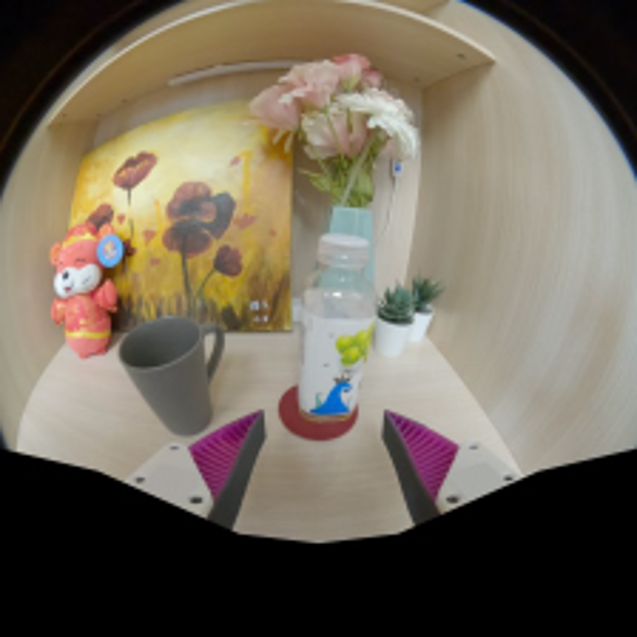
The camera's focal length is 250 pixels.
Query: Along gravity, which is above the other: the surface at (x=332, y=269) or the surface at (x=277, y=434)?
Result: The surface at (x=332, y=269)
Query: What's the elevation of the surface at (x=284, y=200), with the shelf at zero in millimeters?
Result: 210 mm
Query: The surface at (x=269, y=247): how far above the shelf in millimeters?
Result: 139 mm
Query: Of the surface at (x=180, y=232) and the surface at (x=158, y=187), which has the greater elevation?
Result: The surface at (x=158, y=187)
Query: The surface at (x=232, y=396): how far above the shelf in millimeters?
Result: 0 mm
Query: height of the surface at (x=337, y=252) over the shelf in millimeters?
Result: 179 mm
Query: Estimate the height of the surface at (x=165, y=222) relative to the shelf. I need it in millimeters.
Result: 188 mm
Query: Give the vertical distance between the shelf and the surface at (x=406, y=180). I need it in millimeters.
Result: 270 mm
